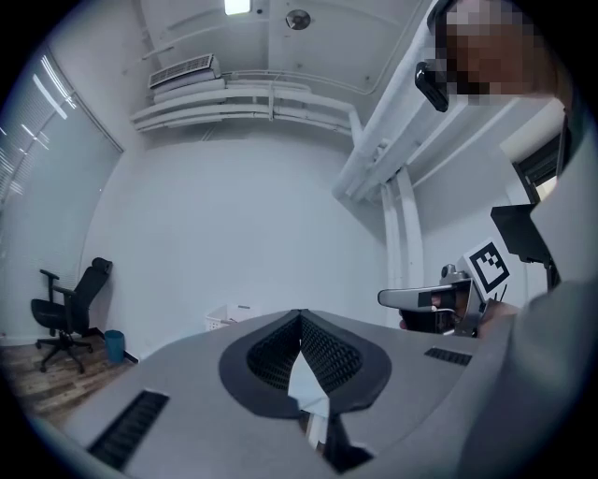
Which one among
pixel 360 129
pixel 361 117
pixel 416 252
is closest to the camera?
pixel 416 252

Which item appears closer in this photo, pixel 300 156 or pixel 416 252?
pixel 416 252

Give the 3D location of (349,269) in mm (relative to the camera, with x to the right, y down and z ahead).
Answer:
(423, 248, 1115)

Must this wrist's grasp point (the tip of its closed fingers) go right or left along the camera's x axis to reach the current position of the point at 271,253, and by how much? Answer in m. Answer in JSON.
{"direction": "left", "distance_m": 0.219}

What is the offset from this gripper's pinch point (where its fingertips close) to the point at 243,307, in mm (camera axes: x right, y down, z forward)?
(-383, 404, 759)

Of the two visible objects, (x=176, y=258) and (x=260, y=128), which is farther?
(x=260, y=128)

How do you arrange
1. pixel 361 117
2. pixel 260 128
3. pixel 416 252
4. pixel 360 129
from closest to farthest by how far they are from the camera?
pixel 416 252, pixel 360 129, pixel 361 117, pixel 260 128

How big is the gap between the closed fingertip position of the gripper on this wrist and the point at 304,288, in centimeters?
97.5

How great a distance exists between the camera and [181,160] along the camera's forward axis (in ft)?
3.994

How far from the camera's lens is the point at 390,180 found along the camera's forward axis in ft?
3.071

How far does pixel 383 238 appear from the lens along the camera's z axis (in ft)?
4.085

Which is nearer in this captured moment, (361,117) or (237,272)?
(237,272)

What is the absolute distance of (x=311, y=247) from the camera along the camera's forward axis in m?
1.127

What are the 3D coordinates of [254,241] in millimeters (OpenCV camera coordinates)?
(-347, 15, 1082)

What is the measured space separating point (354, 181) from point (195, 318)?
68.29 inches

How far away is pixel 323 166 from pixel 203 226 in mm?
1299

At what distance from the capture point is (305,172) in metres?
1.328

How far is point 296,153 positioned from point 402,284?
1.528 m

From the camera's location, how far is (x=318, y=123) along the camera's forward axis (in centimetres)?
121.5

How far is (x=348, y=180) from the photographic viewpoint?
105.8cm

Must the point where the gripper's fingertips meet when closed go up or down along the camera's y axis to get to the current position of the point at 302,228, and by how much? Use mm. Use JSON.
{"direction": "up", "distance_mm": 146}

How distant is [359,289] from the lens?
1079 millimetres

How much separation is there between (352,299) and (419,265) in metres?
0.582

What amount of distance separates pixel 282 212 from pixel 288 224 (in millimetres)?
120

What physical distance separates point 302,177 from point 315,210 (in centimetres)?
37.3

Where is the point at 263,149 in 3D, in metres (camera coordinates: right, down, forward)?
(-0.387, -0.988, 1.357)

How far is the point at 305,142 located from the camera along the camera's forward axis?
1.459m
